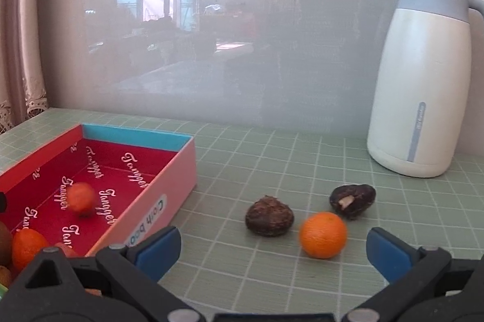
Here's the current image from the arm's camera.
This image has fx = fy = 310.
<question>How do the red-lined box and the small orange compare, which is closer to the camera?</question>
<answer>small orange</answer>
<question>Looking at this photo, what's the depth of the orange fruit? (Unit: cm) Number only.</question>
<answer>24</answer>
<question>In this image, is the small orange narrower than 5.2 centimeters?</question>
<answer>yes</answer>
